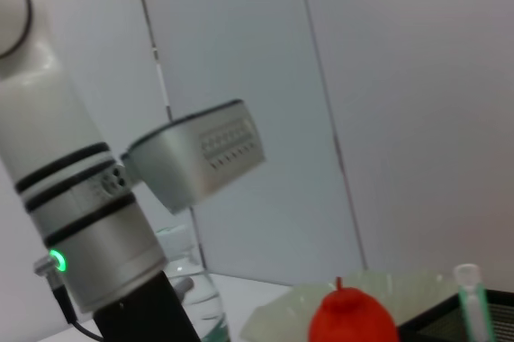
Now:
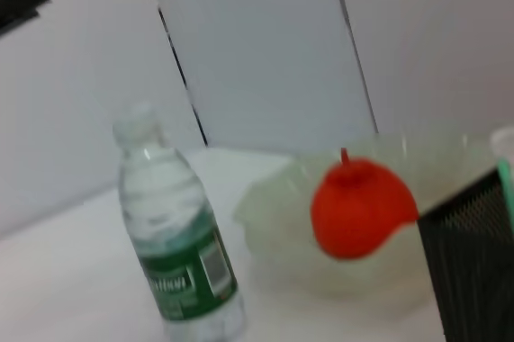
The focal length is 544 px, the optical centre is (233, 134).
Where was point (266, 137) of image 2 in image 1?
[263, 268]
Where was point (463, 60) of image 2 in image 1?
[436, 211]
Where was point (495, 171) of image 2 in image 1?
[456, 296]
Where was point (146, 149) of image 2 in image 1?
[179, 262]
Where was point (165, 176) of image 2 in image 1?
[192, 289]
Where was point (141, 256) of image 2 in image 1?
out of view
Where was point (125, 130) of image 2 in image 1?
[164, 248]
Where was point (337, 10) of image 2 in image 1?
[332, 161]
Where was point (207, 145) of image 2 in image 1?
[206, 273]
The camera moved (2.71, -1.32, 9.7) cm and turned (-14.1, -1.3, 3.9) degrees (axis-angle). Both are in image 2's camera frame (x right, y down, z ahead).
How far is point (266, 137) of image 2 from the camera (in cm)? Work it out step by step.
In image 1: (263, 268)
Lens distortion: small
Corrected for the turn = (263, 268) rotated by (14.1, 1.3, -3.9) degrees = (279, 129)
Parallax in x = 279 - 266 = 13 px
Pixels from centre = 279 - 233 = 46 px
Depth = (focal length × move right - pixels from centre × move ahead) / parallax = (544 × 2.71 - 46 × 9.7) / 13 = (1474.24 - 446.2) / 13 = 1028.04 / 13 = 79.1 cm
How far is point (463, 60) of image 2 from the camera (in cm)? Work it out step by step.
In image 1: (436, 211)
Lens distortion: small
Corrected for the turn = (436, 211) rotated by (14.1, 1.3, -3.9) degrees = (450, 62)
Parallax in x = 450 - 463 = -13 px
Pixels from centre = 450 - 233 = 217 px
Depth = (focal length × move right - pixels from centre × move ahead) / parallax = (544 × 2.71 - 217 × 9.7) / (-13) = (1474.24 - 2104.9) / (-13) = -630.66 / (-13) = 48.5 cm
